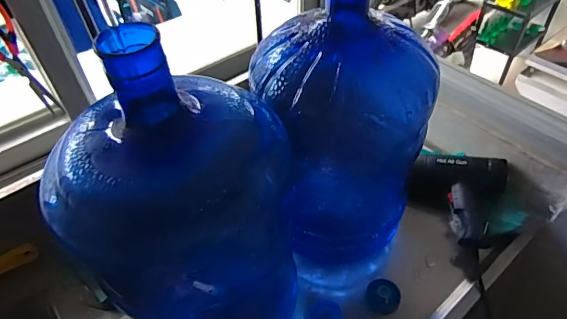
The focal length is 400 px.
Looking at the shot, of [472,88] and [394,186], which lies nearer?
[394,186]

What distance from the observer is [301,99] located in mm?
492

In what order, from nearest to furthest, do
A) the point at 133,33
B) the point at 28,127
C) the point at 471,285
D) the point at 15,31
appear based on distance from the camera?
the point at 133,33
the point at 15,31
the point at 471,285
the point at 28,127

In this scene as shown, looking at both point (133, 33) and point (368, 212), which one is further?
point (368, 212)

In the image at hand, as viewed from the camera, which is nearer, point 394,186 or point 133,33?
point 133,33

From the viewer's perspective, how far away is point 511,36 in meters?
2.221

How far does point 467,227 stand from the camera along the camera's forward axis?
27.47 inches

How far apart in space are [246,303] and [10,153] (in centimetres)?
49.5

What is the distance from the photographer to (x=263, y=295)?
621 millimetres

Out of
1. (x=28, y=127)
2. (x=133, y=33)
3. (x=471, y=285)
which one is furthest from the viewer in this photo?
(x=28, y=127)

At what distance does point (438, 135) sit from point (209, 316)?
1.994 ft

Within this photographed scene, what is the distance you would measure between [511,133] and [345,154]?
358 mm

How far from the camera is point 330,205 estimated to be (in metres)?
0.677

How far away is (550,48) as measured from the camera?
53.09 inches

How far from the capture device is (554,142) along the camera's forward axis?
682 millimetres

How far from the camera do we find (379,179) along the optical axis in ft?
2.064

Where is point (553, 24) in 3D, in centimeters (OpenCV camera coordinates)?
(147.7, -73.6, 214.2)

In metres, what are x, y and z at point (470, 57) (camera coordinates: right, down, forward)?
(1.016, -0.550, 2.131)

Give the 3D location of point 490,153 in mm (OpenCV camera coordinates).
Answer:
(420, -12, 796)

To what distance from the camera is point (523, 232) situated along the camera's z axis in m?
0.715

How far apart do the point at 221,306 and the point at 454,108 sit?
581 millimetres

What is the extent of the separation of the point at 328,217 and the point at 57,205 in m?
0.424

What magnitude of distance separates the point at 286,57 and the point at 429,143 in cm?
52.5
